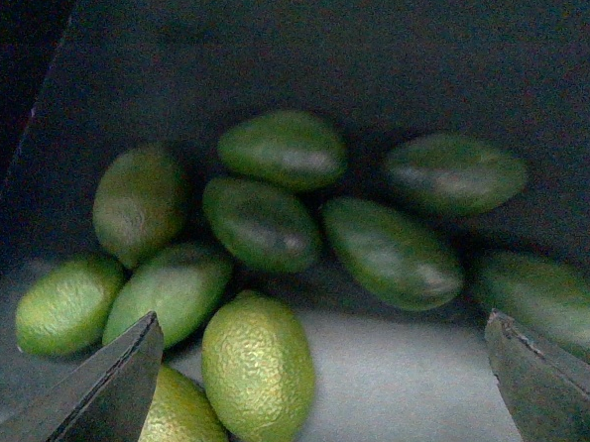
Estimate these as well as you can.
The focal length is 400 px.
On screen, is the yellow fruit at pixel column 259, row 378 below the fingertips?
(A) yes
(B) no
A
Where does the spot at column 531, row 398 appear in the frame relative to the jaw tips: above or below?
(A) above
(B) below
B
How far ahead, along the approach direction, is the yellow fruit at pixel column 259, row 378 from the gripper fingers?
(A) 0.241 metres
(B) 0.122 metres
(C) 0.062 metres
C
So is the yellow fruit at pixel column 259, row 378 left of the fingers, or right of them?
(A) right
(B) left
B
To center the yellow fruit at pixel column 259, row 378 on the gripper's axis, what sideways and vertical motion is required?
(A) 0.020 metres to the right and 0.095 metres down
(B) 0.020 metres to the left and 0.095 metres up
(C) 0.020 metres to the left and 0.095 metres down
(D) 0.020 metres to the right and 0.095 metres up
C
